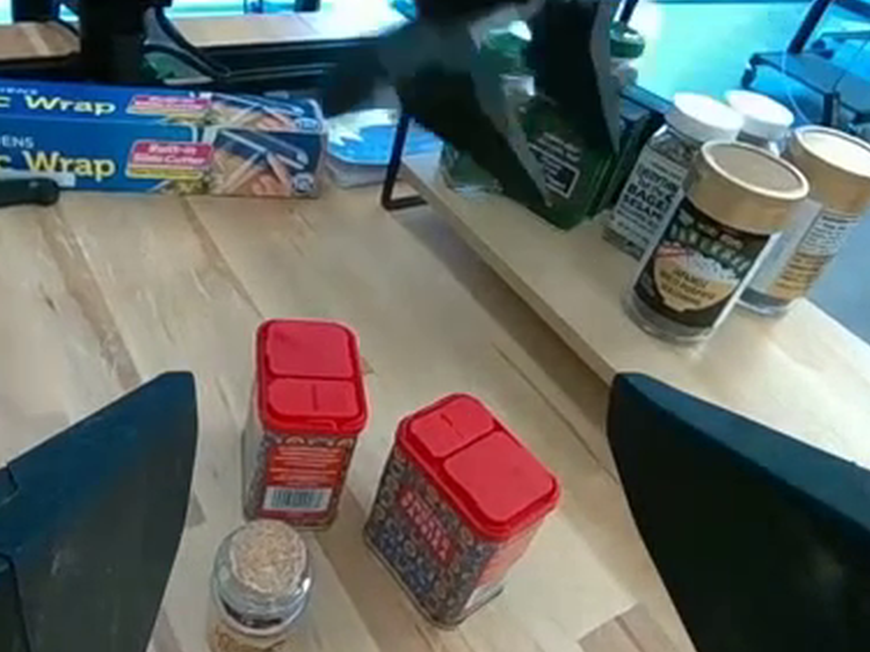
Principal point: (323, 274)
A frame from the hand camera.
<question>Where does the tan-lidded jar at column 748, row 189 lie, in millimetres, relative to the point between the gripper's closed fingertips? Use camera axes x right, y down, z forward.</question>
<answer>(204, -64, 280)</answer>
